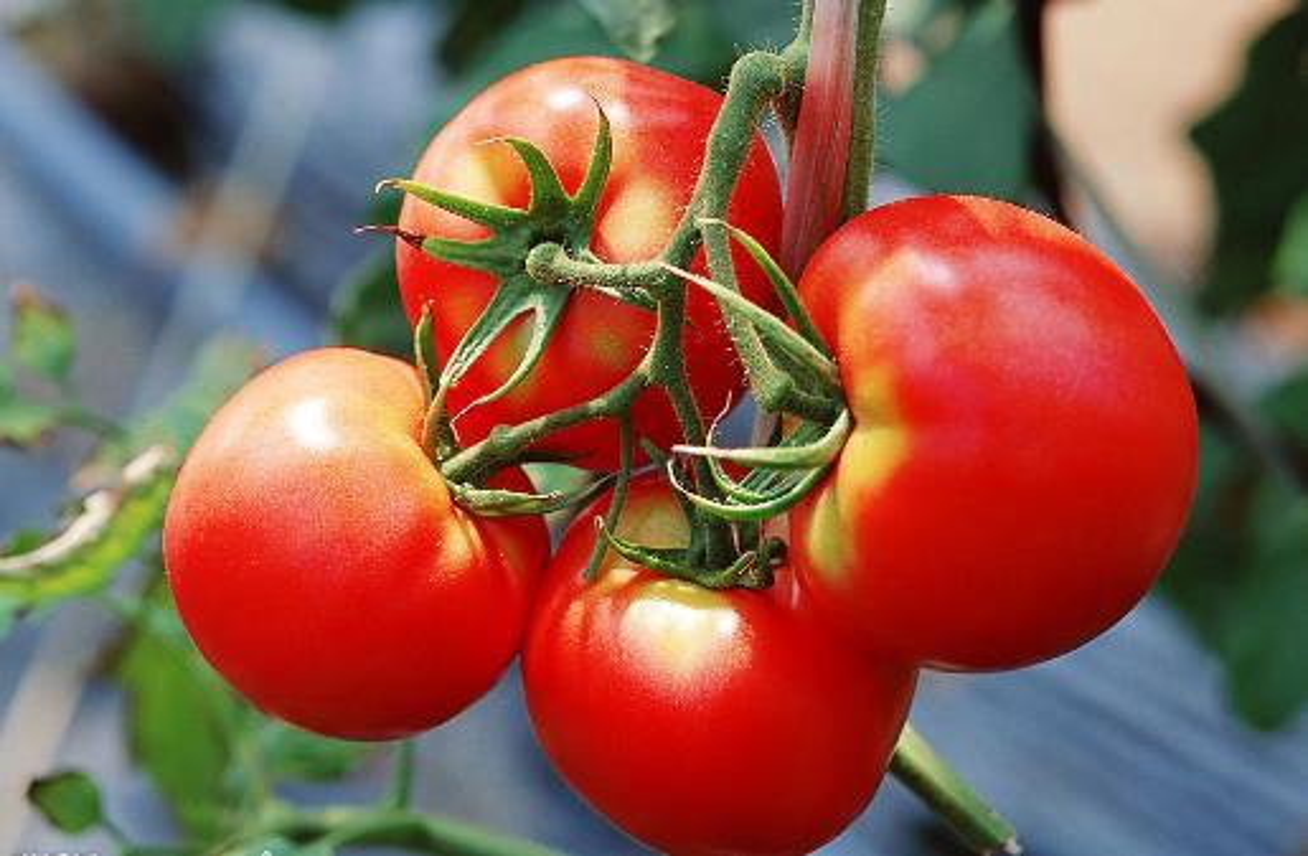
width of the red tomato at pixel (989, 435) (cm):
7.3
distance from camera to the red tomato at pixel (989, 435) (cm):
46.5
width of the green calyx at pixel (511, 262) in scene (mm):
50
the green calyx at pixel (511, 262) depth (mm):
508
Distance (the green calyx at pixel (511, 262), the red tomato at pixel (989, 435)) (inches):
3.6
